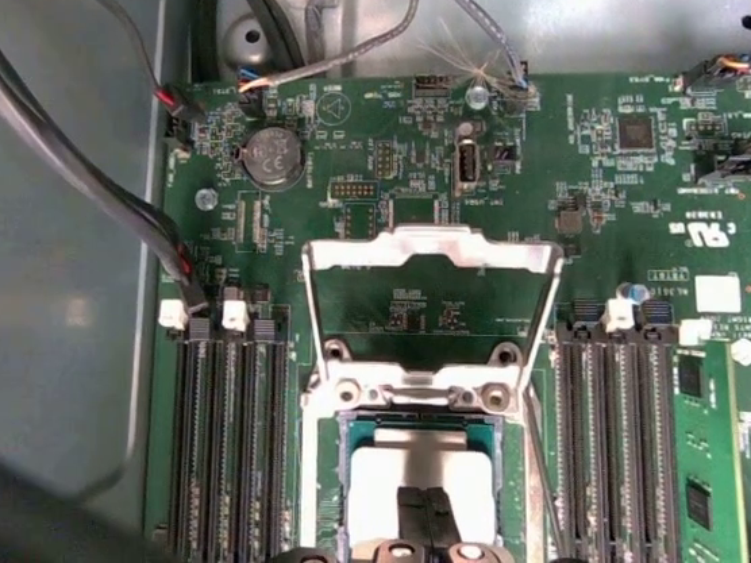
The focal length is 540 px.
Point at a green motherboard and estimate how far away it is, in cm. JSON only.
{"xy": [650, 178], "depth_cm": 17.4}
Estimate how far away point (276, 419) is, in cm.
17.2
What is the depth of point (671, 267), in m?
0.170
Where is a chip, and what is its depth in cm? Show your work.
Position in the image: (635, 127)
Edges: (636, 115), (636, 150)
Apparent size = 150 - 115 = 35 px
Real size ~ 1.2 cm
Depth = focal length * real size / apparent size = 540 * 1.2 / 35 = 18.5 cm
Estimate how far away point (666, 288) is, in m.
0.169
